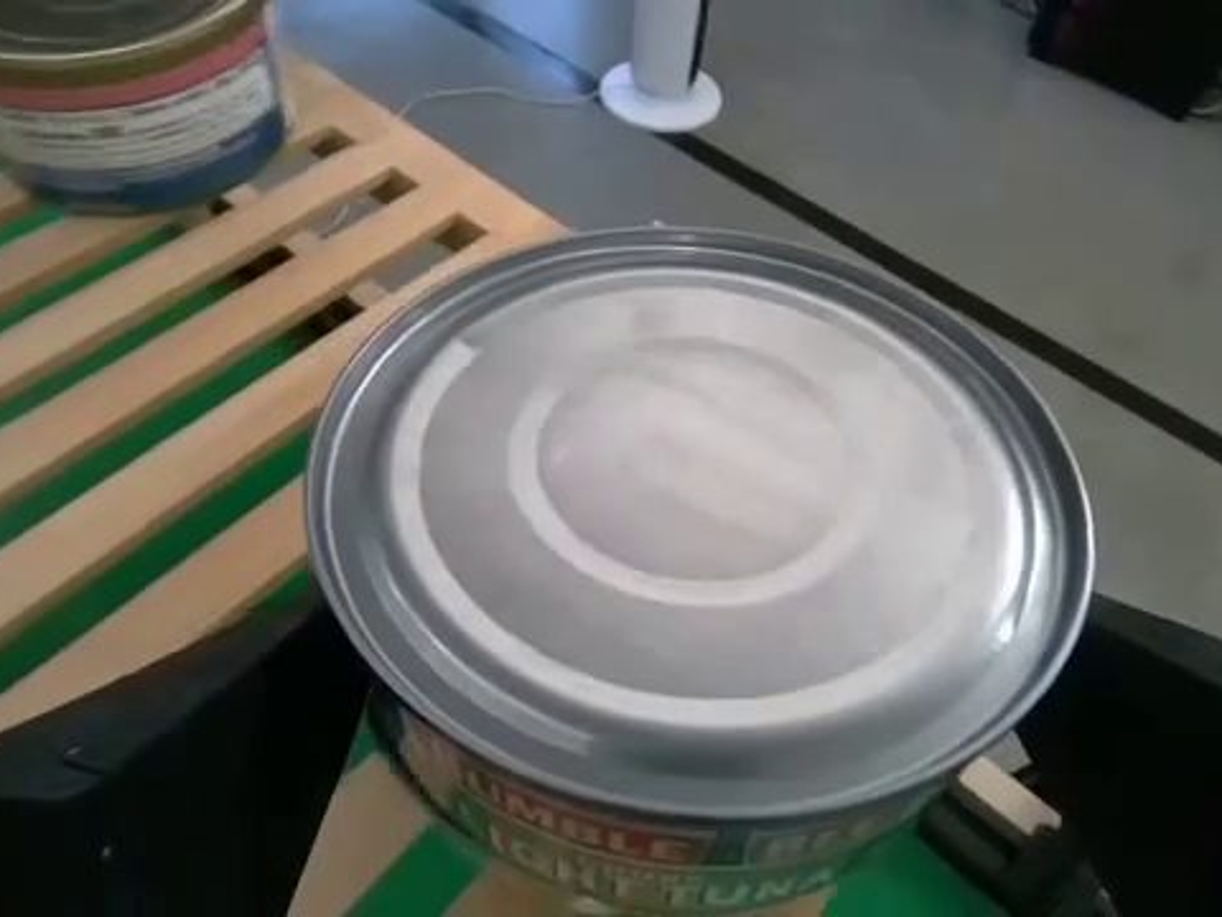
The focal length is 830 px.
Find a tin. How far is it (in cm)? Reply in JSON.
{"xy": [698, 510], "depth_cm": 9.3}
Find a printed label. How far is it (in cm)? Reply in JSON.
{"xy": [143, 136], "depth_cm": 19.4}
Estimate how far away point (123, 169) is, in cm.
19.9
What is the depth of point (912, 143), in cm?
211.2
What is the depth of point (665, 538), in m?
0.091
